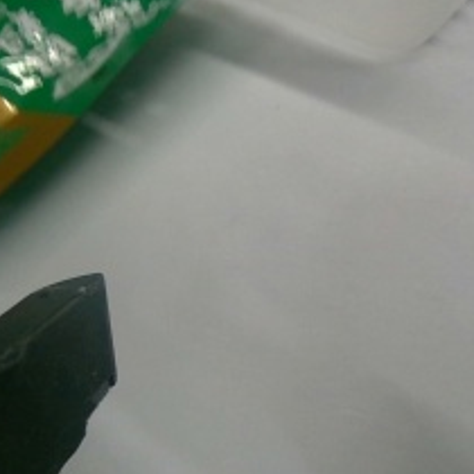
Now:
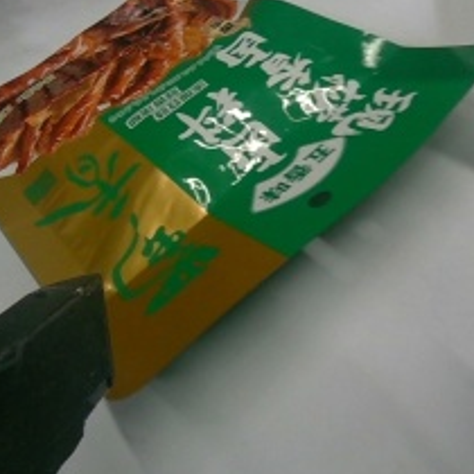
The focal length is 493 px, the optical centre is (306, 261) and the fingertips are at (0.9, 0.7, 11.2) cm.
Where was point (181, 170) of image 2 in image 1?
out of view
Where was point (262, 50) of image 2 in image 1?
out of view
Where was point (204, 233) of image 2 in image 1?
[14, 121]
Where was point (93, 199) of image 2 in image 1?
out of view
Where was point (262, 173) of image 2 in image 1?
[61, 72]
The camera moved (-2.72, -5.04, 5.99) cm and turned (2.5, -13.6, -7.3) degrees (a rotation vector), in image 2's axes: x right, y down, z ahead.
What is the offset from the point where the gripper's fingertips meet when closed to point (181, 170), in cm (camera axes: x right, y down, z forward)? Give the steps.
In image 1: out of view, so can't triangulate
Estimated depth ≈ 18.3 cm
Right of the camera = (x − centre x) × depth / focal length = (181 − 306) × 18.3 / 493 = -4.6 cm
Down from the camera = (y − centre y) × depth / focal length = (170 − 261) × 18.3 / 493 = -3.4 cm
Offset = (right, down, depth) − fingertips = (-4.6, -3.4, 18.3) − (0.9, 0.7, 11.2) = (-5.5, -4.1, 7.1) cm
Between the fingers? no
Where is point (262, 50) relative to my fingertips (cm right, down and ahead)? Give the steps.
In image 1: out of view, so can't triangulate
Estimated depth ≈ 21.4 cm
Right of the camera = (x − centre x) × depth / focal length = (262 − 306) × 21.4 / 493 = -1.9 cm
Down from the camera = (y − centre y) × depth / focal length = (50 − 261) × 21.4 / 493 = -9.2 cm
Offset = (right, down, depth) − fingertips = (-1.9, -9.2, 21.4) − (0.9, 0.7, 11.2) = (-2.8, -9.9, 10.2) cm
Between the fingers? no
